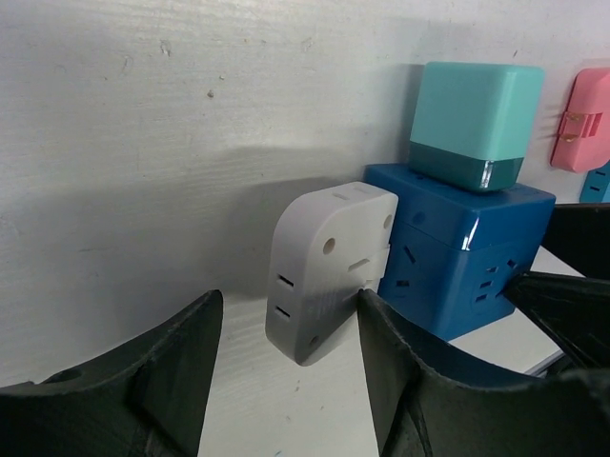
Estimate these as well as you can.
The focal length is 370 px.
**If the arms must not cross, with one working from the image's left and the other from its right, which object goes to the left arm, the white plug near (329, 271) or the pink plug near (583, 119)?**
The white plug

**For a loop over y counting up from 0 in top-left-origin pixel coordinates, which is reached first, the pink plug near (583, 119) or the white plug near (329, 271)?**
The pink plug

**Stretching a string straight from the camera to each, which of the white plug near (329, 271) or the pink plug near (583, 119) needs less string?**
The white plug

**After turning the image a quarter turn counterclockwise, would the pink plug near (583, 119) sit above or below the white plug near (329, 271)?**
Above

